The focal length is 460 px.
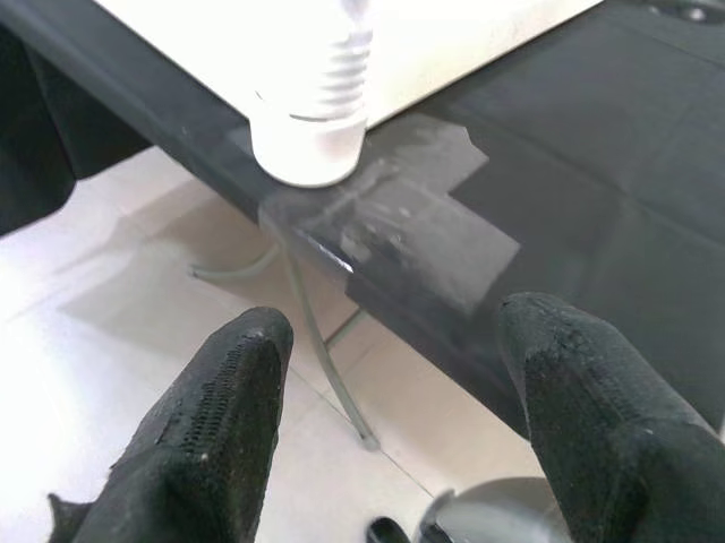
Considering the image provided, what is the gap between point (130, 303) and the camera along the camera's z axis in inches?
36.94

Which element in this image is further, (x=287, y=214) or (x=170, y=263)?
(x=170, y=263)

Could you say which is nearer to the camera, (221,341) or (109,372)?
(221,341)

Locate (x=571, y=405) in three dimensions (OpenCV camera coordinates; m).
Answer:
(0.030, 0.021, 0.070)

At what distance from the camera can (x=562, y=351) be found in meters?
0.073

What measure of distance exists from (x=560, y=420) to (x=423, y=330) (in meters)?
0.148

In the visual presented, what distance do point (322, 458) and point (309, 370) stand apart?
0.172 m

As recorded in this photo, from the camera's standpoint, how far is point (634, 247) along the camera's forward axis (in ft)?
0.898

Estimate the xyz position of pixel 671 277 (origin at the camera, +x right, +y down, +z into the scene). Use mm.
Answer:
(171, 5, 263)

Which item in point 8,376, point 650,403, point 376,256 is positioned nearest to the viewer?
point 650,403

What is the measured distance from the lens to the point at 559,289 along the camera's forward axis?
24.3 cm

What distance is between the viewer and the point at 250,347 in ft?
0.263

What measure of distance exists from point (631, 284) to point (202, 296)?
34.67 inches

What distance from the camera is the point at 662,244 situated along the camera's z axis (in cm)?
27.9

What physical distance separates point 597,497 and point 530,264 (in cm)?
19.8

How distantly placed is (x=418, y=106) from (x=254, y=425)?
0.294m

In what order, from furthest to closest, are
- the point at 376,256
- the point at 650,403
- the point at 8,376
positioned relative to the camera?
the point at 8,376, the point at 376,256, the point at 650,403

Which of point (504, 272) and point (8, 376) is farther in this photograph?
point (8, 376)

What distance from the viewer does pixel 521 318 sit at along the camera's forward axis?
88 millimetres

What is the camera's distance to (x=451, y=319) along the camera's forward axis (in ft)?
0.731

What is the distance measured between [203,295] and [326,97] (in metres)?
0.848

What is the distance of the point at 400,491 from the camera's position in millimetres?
837

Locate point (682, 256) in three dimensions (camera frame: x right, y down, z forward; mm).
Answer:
(186, -8, 276)
